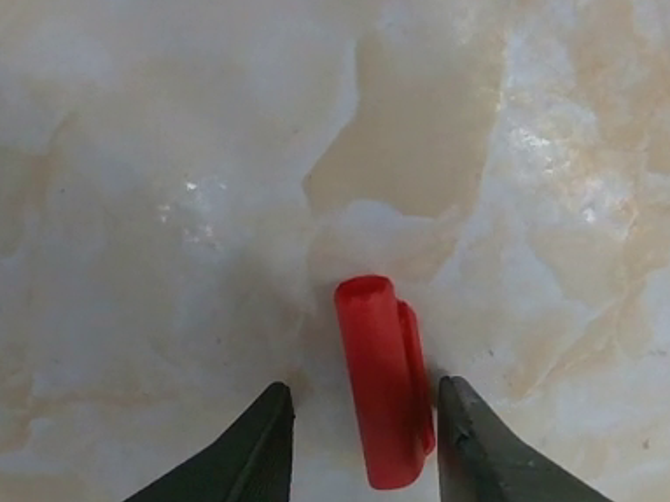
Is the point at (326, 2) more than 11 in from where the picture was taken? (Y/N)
N
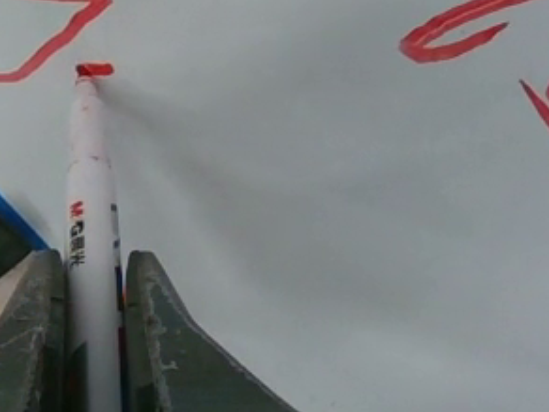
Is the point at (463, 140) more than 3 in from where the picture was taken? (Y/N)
Y
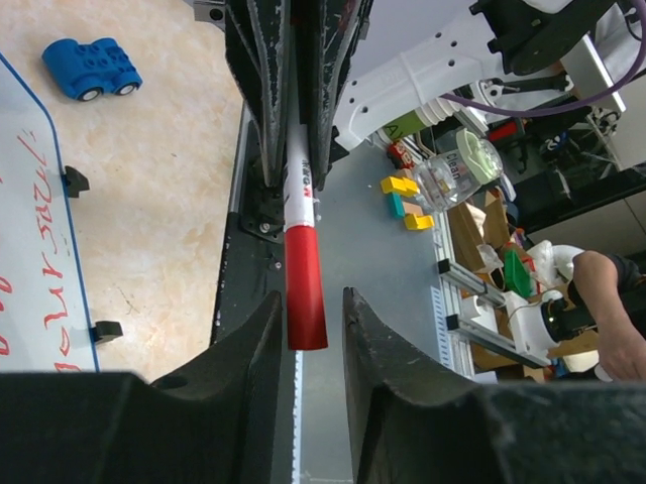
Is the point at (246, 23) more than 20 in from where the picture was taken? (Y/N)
N
